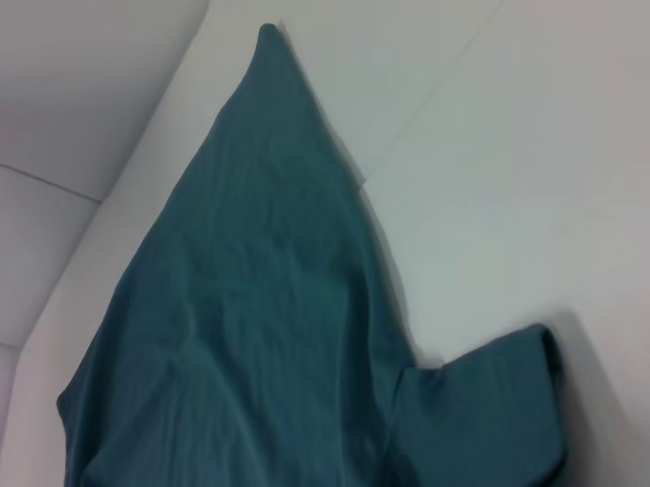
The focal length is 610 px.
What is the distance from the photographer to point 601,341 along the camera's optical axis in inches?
8.55

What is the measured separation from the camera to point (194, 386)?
475 millimetres

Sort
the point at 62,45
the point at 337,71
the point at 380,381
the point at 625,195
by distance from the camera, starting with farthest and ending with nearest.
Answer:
the point at 62,45, the point at 337,71, the point at 380,381, the point at 625,195

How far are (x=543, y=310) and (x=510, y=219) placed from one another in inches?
1.86

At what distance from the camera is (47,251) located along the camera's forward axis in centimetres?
106.3

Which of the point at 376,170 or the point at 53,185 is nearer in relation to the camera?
the point at 376,170

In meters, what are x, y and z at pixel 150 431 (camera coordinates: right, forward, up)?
(-0.150, 0.518, -0.155)

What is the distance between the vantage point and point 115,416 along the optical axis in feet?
1.98

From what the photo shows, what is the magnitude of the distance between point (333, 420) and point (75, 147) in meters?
0.78

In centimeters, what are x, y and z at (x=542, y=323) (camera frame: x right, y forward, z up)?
(8.2, 23.9, -3.0)

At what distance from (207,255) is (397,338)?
0.28m

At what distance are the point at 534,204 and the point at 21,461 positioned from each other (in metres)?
0.88

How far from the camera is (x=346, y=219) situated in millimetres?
376

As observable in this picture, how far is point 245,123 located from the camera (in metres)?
0.57

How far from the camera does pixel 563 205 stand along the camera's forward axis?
25.0 cm

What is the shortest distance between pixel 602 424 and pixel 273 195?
31.5 cm

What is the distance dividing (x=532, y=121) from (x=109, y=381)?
530 mm

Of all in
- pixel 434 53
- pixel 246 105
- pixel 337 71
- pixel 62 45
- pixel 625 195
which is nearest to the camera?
pixel 625 195

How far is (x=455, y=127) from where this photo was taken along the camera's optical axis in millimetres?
322

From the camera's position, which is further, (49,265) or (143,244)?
(49,265)

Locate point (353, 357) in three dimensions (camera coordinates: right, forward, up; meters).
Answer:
(0.012, 0.317, -0.057)

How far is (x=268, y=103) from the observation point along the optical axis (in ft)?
1.78
